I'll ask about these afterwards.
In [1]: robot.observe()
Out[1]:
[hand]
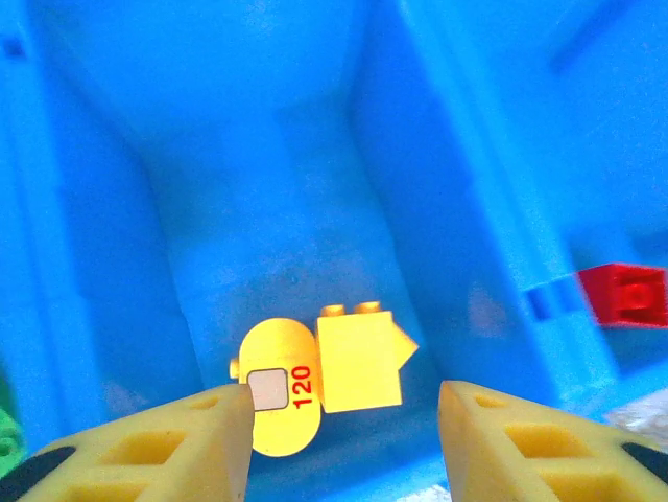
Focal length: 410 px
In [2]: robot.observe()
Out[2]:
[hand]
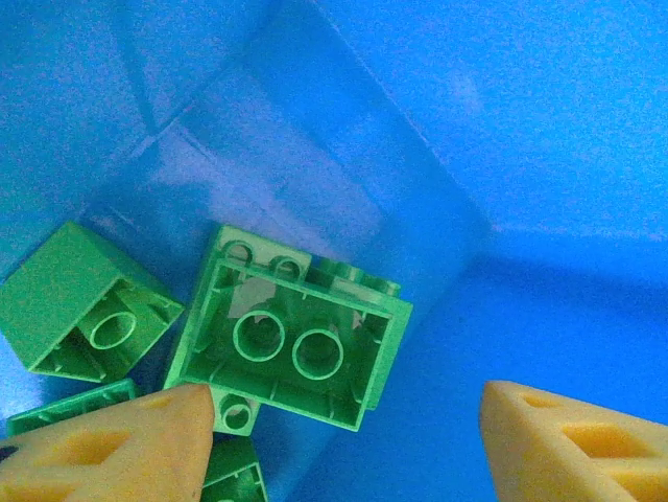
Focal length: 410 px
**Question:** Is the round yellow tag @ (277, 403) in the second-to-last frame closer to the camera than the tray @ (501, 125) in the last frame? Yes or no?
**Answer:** No.

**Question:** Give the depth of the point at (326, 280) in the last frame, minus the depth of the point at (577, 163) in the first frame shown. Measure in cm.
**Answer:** -14

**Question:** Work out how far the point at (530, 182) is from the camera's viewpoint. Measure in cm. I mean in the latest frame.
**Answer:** 14

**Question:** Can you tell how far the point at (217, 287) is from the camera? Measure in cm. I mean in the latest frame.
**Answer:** 12

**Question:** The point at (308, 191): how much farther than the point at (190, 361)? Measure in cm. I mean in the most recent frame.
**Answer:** 4

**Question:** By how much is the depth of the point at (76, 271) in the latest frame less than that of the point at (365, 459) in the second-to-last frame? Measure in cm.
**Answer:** 9

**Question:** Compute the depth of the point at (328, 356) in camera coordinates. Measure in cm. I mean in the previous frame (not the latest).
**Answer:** 17

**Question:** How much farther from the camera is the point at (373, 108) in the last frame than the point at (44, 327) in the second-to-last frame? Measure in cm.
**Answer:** 4

